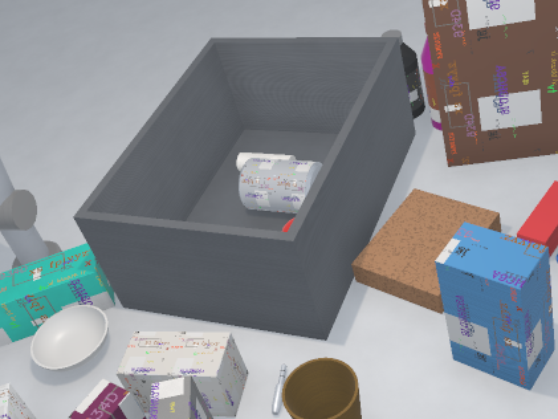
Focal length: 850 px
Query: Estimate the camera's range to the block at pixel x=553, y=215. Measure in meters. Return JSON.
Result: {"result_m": 1.030}
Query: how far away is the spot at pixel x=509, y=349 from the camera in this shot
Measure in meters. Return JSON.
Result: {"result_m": 0.870}
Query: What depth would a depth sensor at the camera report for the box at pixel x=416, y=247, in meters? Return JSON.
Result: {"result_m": 1.048}
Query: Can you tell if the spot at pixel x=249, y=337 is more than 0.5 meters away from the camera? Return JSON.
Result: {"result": true}
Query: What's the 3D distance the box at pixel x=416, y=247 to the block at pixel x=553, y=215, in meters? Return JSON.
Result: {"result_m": 0.170}
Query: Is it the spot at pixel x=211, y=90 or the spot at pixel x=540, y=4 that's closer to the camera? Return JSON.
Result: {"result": "spot at pixel x=540, y=4"}
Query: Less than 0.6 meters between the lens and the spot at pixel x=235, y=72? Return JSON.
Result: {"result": false}
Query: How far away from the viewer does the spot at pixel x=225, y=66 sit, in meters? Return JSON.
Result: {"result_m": 1.307}
